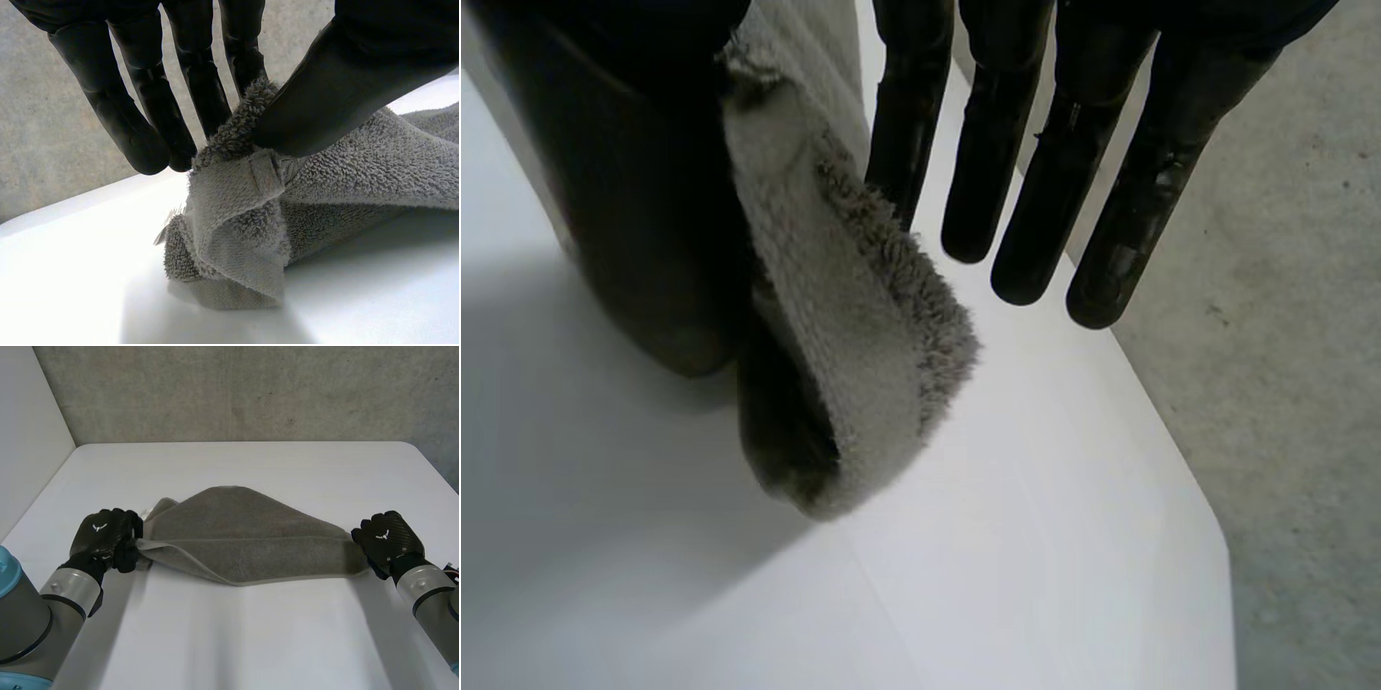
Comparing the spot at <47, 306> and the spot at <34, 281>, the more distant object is the spot at <34, 281>.
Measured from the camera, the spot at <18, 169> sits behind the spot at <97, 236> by 22.9 cm.
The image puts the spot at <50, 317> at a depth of 23.7 cm.
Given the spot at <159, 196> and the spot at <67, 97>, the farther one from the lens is the spot at <67, 97>.
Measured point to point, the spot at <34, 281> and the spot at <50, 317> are 9.2 cm apart.
